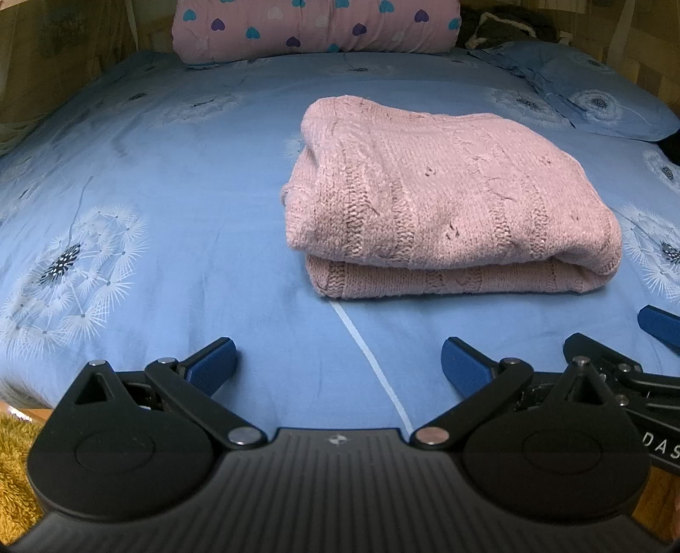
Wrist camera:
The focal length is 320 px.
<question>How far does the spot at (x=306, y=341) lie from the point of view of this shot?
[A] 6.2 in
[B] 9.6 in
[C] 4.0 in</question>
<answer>A</answer>
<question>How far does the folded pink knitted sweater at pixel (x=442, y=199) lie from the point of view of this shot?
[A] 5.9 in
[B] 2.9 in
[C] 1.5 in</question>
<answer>A</answer>
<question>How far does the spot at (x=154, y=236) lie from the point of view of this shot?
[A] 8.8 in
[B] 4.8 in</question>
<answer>A</answer>
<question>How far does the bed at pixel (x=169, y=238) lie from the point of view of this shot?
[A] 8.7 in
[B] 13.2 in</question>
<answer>A</answer>
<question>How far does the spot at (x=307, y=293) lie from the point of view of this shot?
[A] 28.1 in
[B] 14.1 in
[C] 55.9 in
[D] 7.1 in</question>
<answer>D</answer>
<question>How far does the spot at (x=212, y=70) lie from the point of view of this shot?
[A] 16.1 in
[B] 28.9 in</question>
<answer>B</answer>
